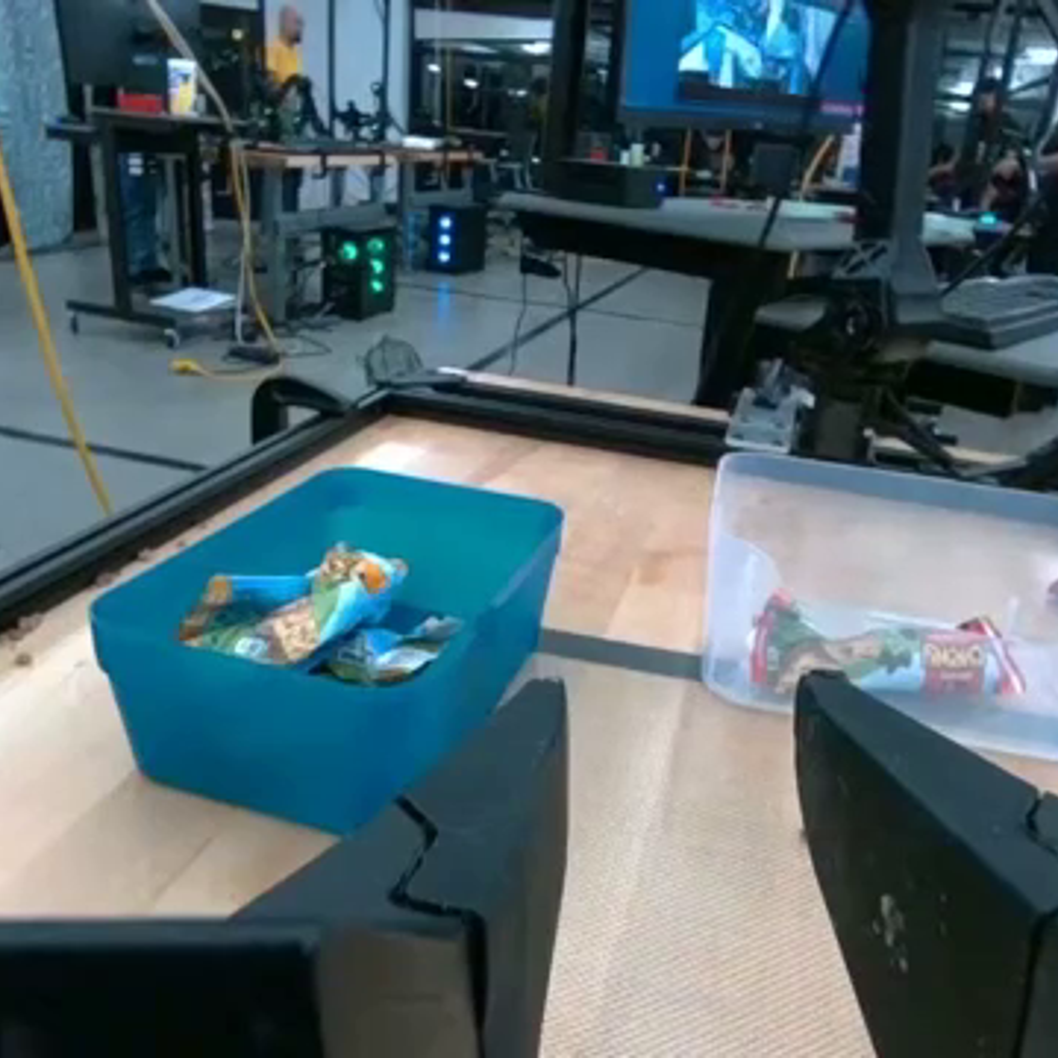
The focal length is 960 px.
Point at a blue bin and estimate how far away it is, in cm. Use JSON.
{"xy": [274, 739], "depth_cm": 31.6}
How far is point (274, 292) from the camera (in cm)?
403.1
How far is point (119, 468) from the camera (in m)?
2.762
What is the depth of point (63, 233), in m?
4.794
